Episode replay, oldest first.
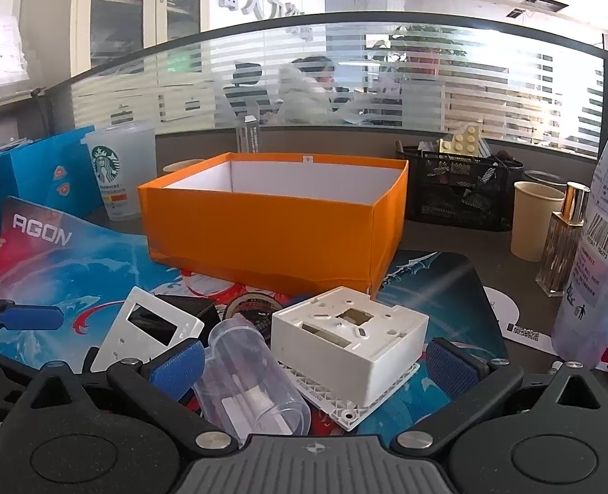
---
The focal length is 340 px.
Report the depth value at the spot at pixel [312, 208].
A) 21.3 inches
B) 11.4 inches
B
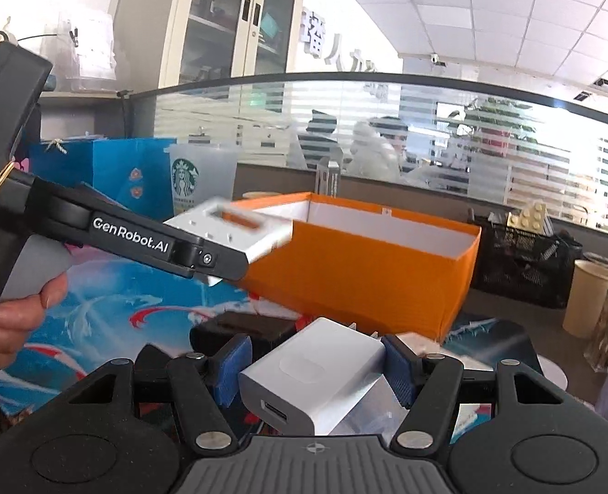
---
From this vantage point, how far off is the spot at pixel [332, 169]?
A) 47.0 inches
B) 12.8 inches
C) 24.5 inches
C
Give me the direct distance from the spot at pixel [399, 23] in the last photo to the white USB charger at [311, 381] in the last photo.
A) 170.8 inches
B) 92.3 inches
A
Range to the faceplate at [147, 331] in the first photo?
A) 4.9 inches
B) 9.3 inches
B
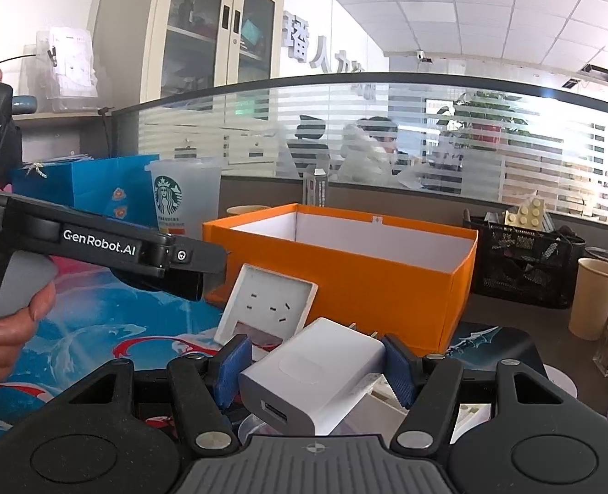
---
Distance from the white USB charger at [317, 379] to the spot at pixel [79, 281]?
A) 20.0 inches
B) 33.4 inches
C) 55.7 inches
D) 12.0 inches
A
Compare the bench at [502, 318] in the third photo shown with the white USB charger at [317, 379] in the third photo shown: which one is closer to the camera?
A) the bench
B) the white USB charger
B
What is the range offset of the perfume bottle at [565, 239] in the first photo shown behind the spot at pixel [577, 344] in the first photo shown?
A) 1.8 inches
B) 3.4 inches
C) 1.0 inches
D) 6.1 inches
B
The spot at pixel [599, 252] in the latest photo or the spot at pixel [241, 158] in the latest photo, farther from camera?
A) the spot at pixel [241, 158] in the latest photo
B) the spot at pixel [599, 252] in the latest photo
A
